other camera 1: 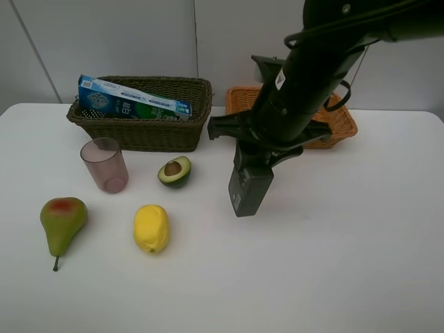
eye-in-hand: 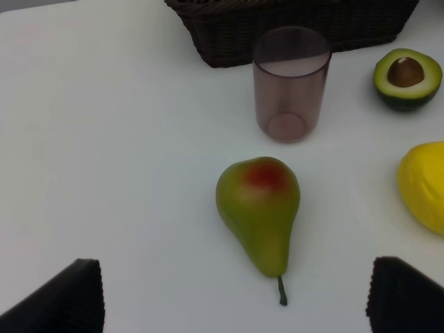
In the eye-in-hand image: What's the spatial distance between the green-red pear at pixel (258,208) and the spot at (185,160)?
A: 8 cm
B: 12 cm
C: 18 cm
B: 12 cm
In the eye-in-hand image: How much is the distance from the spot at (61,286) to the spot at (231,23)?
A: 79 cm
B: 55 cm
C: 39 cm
C: 39 cm
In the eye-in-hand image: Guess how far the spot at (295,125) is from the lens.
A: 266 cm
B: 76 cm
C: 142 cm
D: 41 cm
D: 41 cm
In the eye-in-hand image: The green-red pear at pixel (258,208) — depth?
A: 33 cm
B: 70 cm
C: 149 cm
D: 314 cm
A: 33 cm
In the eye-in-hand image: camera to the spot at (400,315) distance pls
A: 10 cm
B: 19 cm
A: 10 cm
